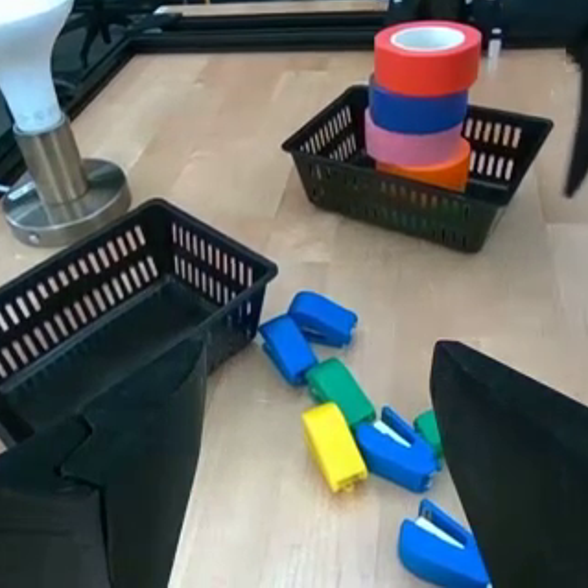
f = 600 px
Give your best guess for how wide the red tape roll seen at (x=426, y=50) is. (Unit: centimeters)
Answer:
6.1 cm
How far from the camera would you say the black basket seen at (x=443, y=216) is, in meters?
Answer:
0.385 m
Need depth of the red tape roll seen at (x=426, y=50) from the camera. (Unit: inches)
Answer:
13.6 in
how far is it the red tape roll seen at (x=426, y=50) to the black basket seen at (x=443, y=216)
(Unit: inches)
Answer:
4.1 in
